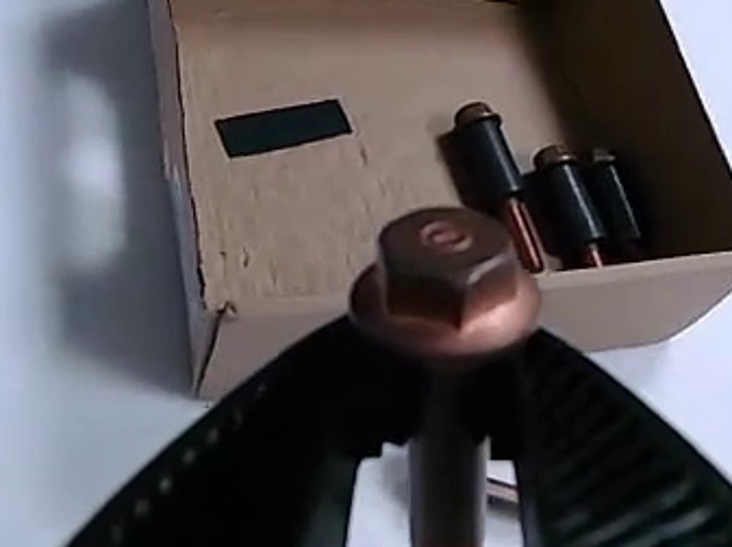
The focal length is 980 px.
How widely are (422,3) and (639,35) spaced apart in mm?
104

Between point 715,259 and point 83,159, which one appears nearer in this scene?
point 715,259

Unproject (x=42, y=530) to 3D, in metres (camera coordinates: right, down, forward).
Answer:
(-0.091, 0.072, 0.301)

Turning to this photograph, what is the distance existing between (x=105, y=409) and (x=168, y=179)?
0.257 feet

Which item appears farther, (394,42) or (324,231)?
(394,42)

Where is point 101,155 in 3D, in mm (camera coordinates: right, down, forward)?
(-95, -43, 367)

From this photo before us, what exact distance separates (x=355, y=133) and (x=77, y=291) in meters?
0.123

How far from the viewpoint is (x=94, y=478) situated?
31.1 centimetres

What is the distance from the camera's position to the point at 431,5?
44.4 cm

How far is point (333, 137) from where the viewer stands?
1.292ft

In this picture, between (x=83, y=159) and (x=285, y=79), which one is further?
(x=285, y=79)

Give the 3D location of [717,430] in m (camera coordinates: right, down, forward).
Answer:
(0.133, 0.060, 0.368)

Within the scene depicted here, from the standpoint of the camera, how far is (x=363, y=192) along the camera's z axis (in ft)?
1.258

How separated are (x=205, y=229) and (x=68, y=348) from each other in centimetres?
6.1

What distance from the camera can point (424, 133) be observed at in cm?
40.6

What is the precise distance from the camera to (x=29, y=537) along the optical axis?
0.300 metres

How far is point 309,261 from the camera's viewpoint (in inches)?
14.28

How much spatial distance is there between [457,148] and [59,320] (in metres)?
0.164

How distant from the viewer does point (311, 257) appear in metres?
0.363

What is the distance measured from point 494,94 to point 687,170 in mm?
98

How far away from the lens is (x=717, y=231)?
1.158ft

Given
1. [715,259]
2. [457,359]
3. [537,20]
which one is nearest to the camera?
[457,359]

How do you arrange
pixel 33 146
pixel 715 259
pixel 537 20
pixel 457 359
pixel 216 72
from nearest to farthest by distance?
pixel 457 359 → pixel 715 259 → pixel 33 146 → pixel 216 72 → pixel 537 20
